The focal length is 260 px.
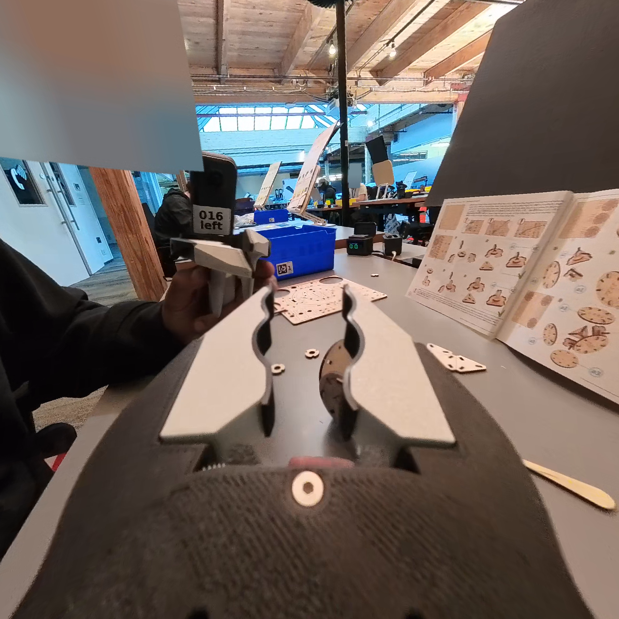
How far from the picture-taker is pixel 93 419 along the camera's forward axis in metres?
0.254

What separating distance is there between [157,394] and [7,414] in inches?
10.83

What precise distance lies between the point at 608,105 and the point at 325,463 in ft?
1.454

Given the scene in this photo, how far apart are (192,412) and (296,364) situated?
24.0 cm

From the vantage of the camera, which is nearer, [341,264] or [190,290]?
[190,290]

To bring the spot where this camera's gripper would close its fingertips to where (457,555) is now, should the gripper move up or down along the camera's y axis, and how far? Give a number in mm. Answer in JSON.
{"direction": "down", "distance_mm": 54}

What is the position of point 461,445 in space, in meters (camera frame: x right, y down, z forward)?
(0.036, 0.032, 0.062)

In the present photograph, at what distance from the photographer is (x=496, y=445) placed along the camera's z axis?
0.061m

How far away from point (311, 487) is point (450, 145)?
55.5 cm

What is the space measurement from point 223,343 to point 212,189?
0.234 metres

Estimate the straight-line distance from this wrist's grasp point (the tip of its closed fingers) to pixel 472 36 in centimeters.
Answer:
724.1

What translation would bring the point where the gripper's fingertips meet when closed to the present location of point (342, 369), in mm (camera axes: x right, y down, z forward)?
(29, 67, 75)

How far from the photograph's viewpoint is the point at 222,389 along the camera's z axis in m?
0.074

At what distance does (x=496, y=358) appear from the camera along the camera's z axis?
0.913ft

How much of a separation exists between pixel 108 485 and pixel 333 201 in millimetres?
4858

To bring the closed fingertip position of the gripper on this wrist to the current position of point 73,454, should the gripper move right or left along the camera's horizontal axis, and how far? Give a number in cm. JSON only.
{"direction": "left", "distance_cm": 19.6}

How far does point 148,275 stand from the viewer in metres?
1.832

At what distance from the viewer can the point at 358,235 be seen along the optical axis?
0.790 metres

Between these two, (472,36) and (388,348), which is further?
(472,36)

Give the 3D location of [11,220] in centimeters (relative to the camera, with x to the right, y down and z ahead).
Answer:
(-358.3, -107.0, 311.8)

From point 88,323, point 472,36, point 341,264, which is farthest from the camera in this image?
point 472,36

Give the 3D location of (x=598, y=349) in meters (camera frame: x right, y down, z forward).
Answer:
(0.241, 0.033, 0.217)

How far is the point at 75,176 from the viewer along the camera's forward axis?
15.386 ft

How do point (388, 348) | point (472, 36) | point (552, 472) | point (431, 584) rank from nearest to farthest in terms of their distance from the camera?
point (431, 584) < point (388, 348) < point (552, 472) < point (472, 36)

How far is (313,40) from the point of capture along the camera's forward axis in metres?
4.288

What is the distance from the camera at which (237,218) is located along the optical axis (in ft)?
6.987

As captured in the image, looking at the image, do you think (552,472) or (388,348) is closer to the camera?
(388,348)
